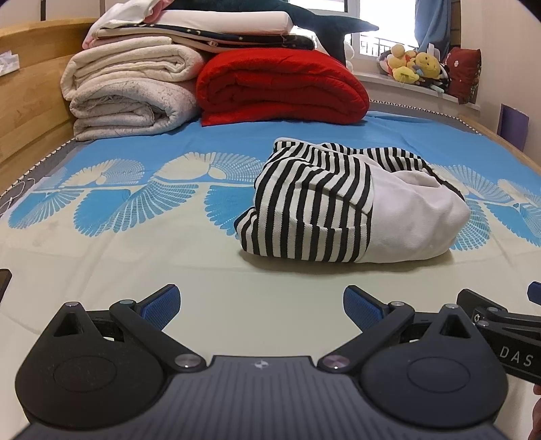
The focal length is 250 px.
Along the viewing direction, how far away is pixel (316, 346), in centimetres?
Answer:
22.4 centimetres
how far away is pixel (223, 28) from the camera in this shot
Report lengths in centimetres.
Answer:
67.7 centimetres
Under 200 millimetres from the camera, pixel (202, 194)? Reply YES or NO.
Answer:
NO
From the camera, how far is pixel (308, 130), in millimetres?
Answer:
724 millimetres
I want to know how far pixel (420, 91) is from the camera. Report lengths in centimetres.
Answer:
108.2 centimetres
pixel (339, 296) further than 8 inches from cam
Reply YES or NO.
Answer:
YES
